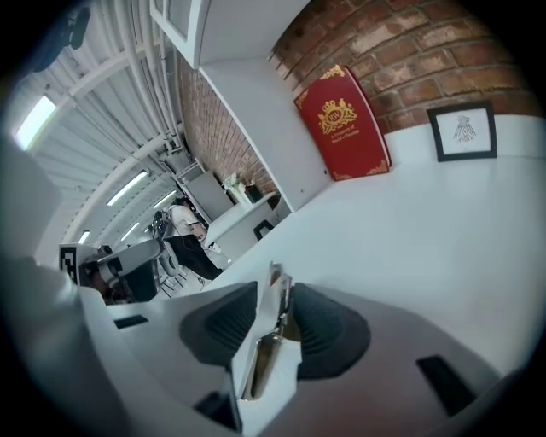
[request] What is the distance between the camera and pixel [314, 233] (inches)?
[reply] 9.1 in or so.
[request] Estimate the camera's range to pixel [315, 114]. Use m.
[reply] Looks like 0.281 m.
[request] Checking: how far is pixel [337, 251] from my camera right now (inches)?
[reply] About 6.5 in from the camera.
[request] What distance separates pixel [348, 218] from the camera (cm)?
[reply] Pixel [348, 218] sits about 20.9 cm away.
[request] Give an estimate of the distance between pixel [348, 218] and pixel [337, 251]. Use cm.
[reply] Estimated: 7.6 cm.
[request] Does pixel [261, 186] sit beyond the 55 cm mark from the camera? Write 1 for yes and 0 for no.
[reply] 1
